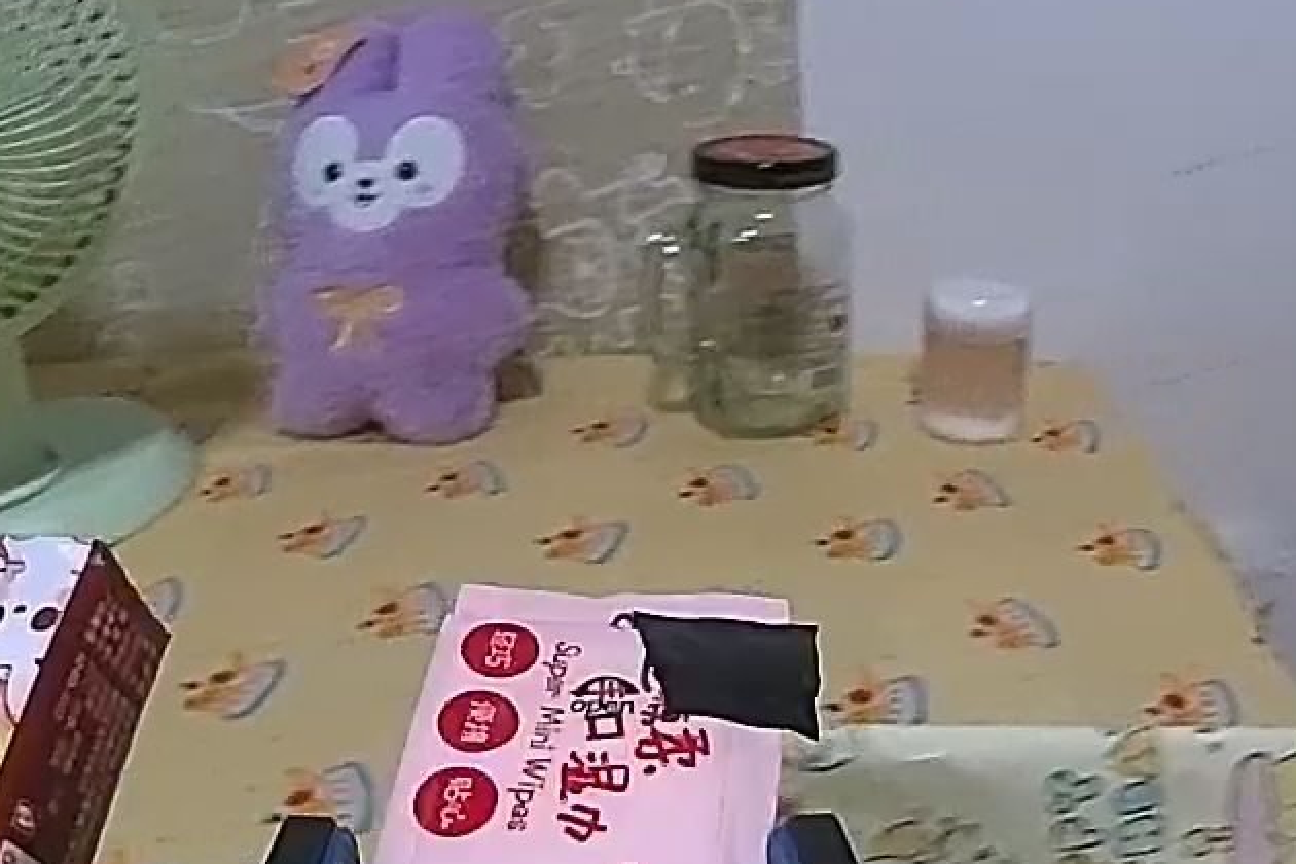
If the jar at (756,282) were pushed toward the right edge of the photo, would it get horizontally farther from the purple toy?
yes
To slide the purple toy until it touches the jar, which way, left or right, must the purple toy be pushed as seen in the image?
right
